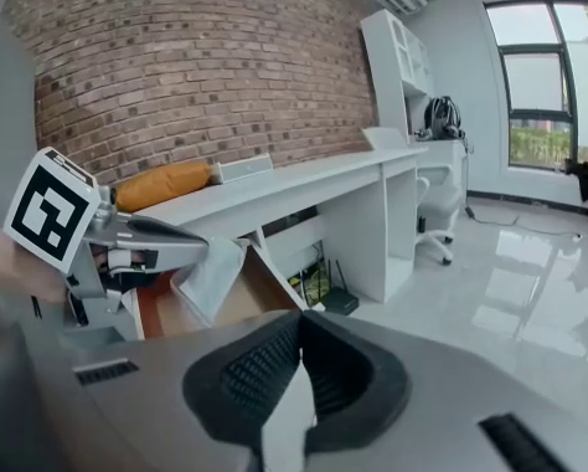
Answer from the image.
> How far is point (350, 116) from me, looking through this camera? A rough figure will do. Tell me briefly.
Somewhere near 121 cm.
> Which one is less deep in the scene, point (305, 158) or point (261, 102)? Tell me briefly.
Pretty sure it's point (261, 102).
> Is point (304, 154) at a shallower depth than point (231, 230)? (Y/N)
N
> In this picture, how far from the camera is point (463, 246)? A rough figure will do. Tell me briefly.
Close to 110 cm.
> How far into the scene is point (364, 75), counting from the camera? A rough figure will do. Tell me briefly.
That's 118 cm.
